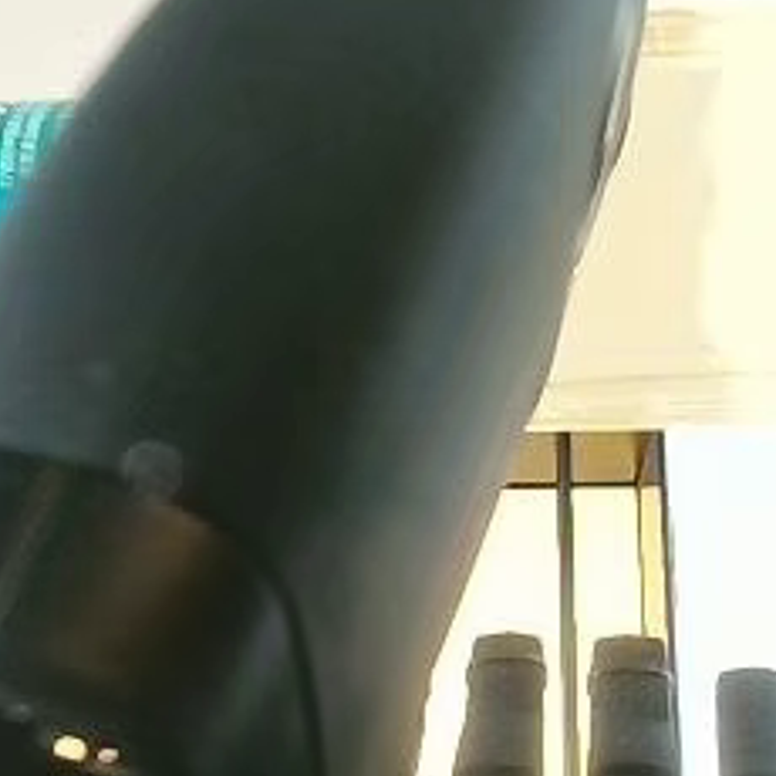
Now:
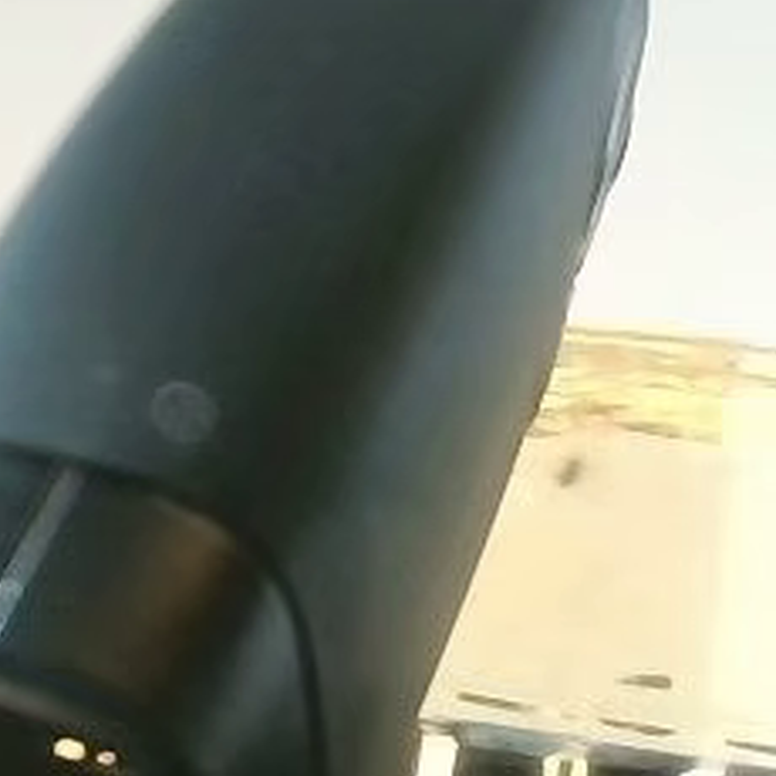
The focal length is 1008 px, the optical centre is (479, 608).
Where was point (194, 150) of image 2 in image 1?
on the gripper
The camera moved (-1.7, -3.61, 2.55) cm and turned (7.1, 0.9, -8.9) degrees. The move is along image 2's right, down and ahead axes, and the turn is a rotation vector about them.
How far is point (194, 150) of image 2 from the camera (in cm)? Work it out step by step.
In image 1: it moves with the camera, so can't triangulate
Depth ≈ 5.8 cm
